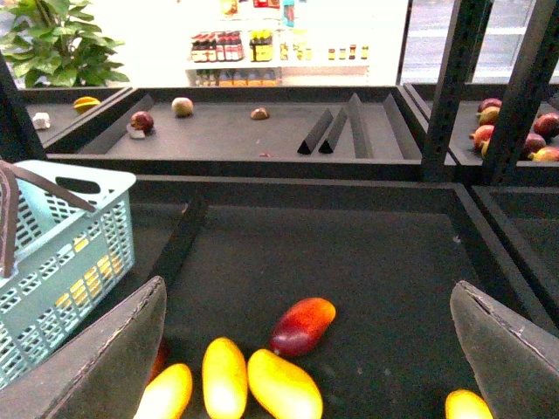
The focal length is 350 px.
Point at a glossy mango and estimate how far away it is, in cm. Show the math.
Position in the image: (298, 332)
Edges: (281, 355), (320, 298)
Size in pixels = √((320 - 281)² + (355 - 298)²) = 69 px
Physical size ≈ 10.9 cm
Depth = focal length × physical size / size in pixels = 350 × 10.9 / 69 = 55.3 cm
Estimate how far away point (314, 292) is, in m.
0.632
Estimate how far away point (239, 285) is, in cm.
65.6
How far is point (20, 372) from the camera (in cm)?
47.4
